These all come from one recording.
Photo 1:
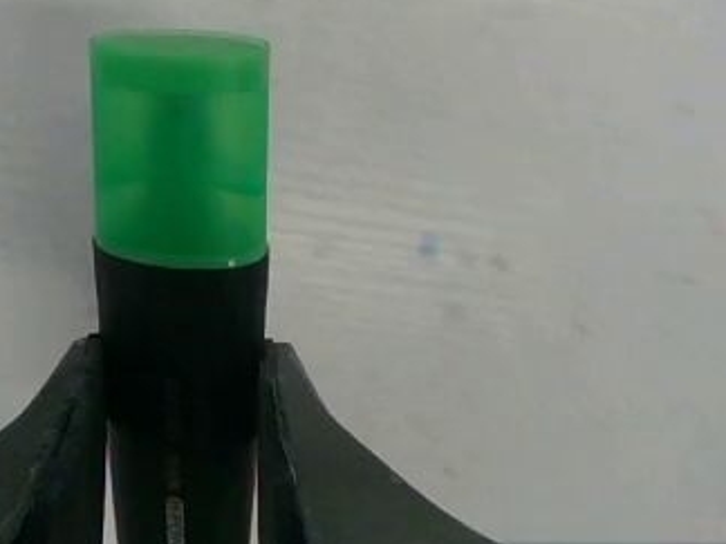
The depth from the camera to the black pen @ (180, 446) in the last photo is 136 millimeters.
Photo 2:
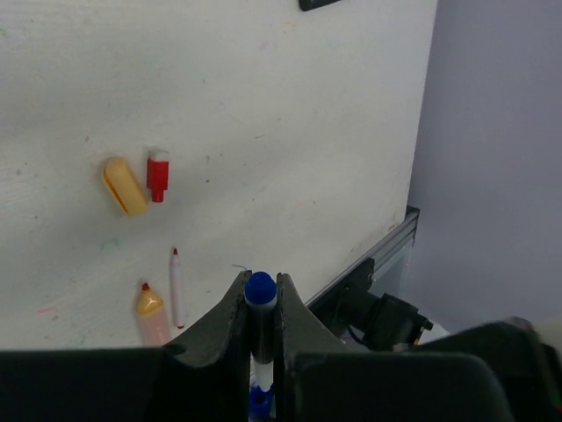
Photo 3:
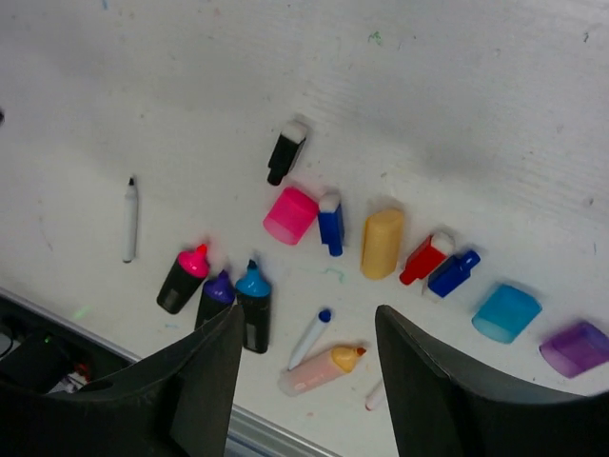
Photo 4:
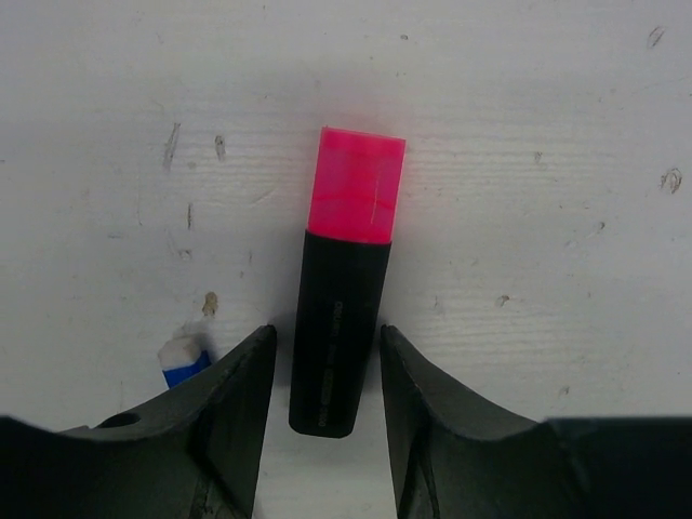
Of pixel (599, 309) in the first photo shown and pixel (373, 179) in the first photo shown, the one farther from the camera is pixel (599, 309) in the first photo shown.
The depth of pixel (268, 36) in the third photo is 192 millimeters.
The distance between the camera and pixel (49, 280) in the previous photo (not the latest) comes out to 400 millimeters.
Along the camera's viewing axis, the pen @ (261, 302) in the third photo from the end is 103 millimeters out.
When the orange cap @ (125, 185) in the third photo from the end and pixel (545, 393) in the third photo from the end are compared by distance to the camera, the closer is pixel (545, 393) in the third photo from the end.
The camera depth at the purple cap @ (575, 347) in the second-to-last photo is 211 millimeters.
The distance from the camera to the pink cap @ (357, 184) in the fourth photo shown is 124 millimeters.
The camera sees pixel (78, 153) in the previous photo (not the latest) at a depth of 283 millimeters.
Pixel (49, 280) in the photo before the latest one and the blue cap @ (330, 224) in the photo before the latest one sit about 348 millimeters from each other.
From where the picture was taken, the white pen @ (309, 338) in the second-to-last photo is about 293 millimeters away.
